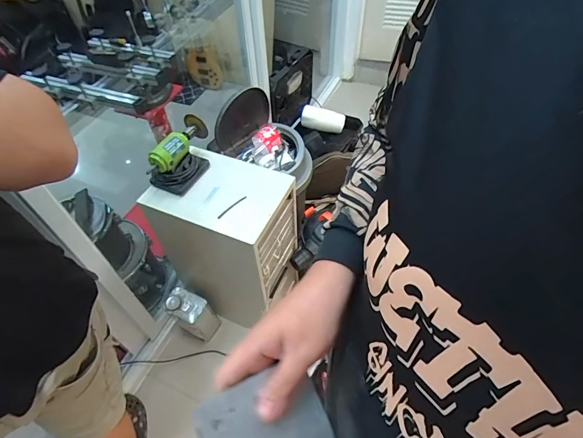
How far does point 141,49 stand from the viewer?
4.343 feet

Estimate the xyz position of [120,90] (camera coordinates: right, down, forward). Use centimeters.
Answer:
(-57.7, -43.5, 118.9)

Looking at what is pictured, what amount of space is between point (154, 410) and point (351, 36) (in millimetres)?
2386

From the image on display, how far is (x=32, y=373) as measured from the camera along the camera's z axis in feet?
1.858

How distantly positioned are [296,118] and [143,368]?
1408mm

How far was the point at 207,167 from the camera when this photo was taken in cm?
112.3

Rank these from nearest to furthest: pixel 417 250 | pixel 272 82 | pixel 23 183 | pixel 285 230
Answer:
pixel 417 250 < pixel 23 183 < pixel 285 230 < pixel 272 82

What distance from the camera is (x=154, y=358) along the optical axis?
1.411m

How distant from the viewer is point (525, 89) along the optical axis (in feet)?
0.591

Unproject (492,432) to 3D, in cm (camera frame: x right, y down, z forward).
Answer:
(11.8, 12.5, 20.6)

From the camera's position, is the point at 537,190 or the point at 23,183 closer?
the point at 537,190

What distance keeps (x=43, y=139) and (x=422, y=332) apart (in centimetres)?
51.3

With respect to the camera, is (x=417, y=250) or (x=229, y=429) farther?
(x=229, y=429)

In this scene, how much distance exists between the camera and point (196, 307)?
1336 mm

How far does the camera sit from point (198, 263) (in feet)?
4.411

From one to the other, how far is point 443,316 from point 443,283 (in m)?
0.021

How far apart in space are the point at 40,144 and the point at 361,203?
1.400 ft

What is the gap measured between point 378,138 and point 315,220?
0.976 metres

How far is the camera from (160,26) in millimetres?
1496

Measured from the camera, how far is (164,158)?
101.4 cm

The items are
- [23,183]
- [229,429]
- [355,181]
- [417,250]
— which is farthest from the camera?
[23,183]

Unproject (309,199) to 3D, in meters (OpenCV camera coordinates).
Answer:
(0.093, -0.098, 1.804)

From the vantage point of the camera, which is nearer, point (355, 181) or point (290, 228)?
point (355, 181)
